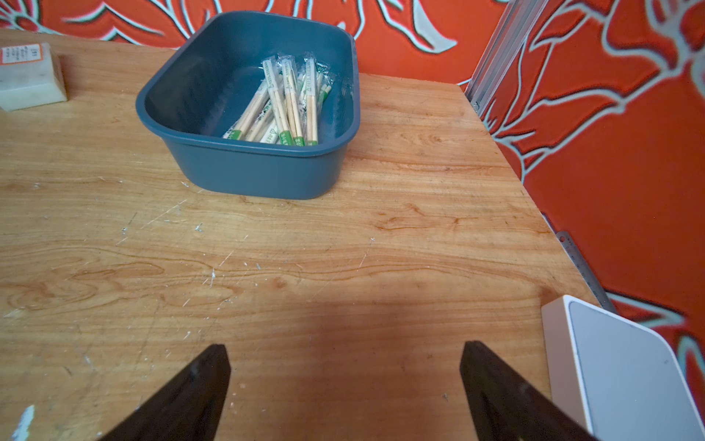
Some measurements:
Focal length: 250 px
In which horizontal direction in the image should the gripper be moved to line up with the flat white box at x=625, y=373?
Right
Which horizontal direction does the chopsticks at x=280, y=107 take toward the flat white box at x=625, y=373 in this image, right or left?
Right
In this shot from the gripper camera, is the storage box at x=248, y=167 aligned to within 1.4 inches with the direction the gripper points?
No
which way does the storage box at x=248, y=167 move in the image to get to the flat white box at x=625, y=373, up or down?
Down
In image coordinates, must the chopsticks at x=280, y=107 move up or down to reach the flat white box at x=625, y=373?
Down
